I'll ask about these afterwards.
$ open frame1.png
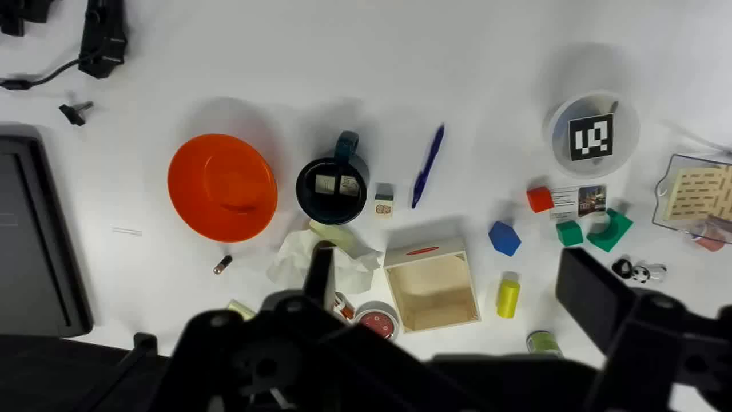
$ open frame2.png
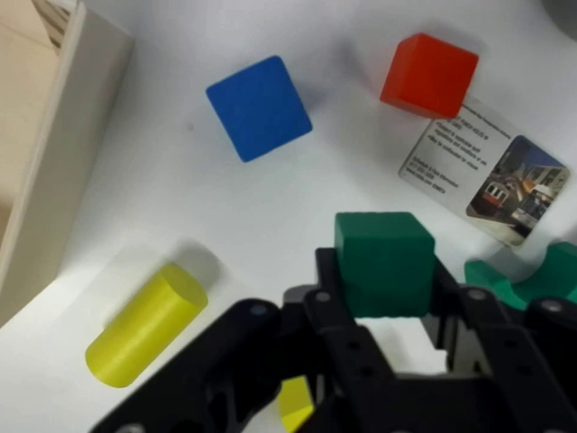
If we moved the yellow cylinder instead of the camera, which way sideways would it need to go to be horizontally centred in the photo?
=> Right.
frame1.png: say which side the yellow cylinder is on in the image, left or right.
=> Right.
